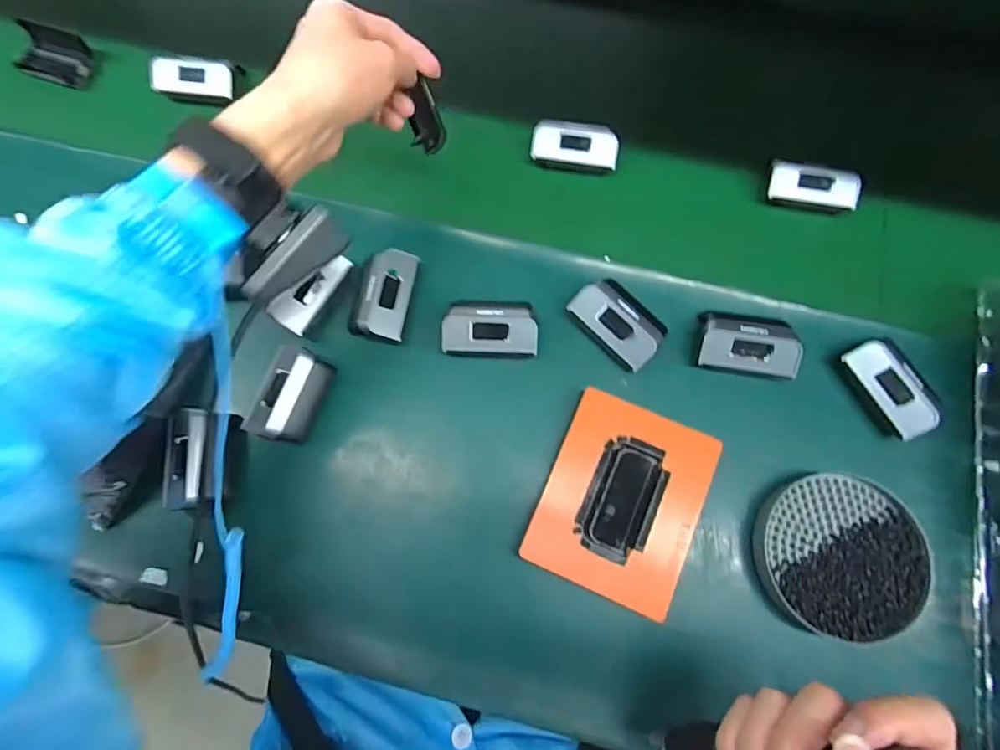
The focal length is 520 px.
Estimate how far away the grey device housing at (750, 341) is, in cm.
41.6
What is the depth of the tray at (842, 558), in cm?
38.0
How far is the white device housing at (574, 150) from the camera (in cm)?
47.4
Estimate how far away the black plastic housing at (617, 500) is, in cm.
38.9
